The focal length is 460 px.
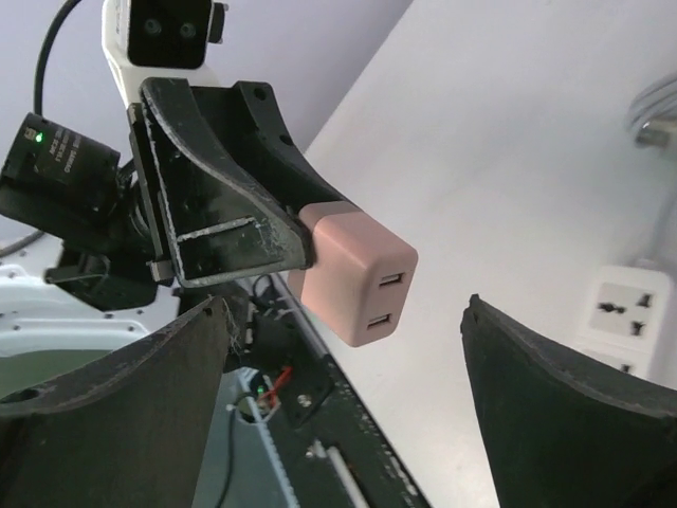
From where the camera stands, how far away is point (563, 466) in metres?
0.078

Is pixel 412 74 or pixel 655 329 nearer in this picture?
pixel 655 329

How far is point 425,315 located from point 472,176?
152mm

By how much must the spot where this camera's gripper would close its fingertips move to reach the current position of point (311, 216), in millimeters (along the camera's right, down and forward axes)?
(-12, -31, 23)

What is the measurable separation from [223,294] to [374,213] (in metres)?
0.201

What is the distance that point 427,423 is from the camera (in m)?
0.398

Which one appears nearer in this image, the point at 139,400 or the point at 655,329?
the point at 139,400

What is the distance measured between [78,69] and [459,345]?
1.885ft

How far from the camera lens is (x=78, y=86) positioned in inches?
23.55

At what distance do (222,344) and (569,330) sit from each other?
297 millimetres

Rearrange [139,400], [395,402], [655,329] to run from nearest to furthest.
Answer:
[139,400], [655,329], [395,402]

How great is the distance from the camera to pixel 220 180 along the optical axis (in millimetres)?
192

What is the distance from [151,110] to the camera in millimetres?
213

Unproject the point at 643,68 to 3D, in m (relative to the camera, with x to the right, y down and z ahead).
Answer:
(0.262, -0.159, 0.381)

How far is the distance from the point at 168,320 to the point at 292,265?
32.1 cm

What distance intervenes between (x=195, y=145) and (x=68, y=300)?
231mm

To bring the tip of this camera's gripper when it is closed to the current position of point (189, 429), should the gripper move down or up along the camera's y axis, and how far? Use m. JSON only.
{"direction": "down", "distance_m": 0.026}

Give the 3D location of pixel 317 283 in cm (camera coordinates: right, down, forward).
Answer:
(-0.8, 1.1, 17.2)

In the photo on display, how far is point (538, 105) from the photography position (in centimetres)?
44.2

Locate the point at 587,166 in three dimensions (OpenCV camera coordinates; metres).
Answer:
(0.214, -0.075, 0.384)

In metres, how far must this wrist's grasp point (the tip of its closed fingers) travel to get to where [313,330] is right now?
0.408

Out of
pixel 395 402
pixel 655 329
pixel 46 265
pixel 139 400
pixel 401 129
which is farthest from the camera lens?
pixel 401 129

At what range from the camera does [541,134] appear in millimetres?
428

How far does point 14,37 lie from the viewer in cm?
54.4

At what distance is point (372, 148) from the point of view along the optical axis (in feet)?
1.964

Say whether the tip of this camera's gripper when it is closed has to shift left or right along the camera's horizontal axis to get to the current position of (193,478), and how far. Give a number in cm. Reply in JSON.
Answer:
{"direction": "left", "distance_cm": 3.9}

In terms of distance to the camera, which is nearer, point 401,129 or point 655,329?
point 655,329
